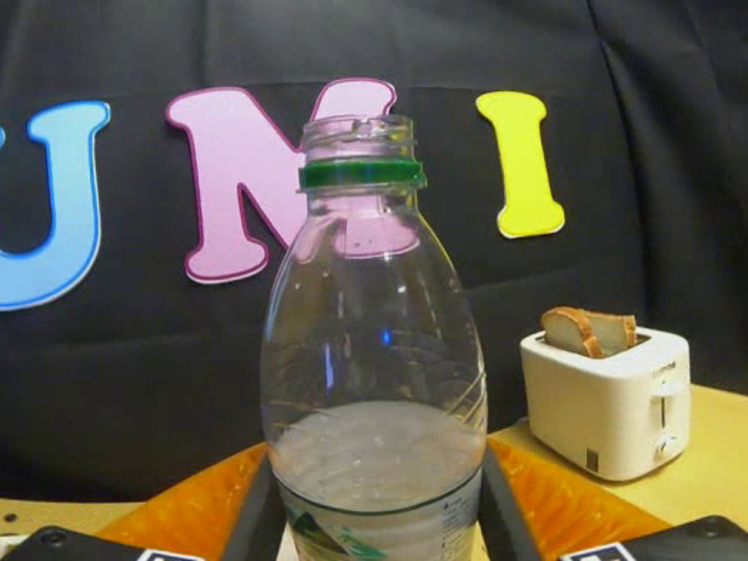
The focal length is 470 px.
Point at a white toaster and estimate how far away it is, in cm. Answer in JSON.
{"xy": [607, 401], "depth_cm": 39.2}
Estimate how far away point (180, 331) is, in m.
0.56
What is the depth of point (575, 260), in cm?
82.8
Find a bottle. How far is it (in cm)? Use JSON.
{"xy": [374, 391], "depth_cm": 10.0}
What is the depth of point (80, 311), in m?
0.51
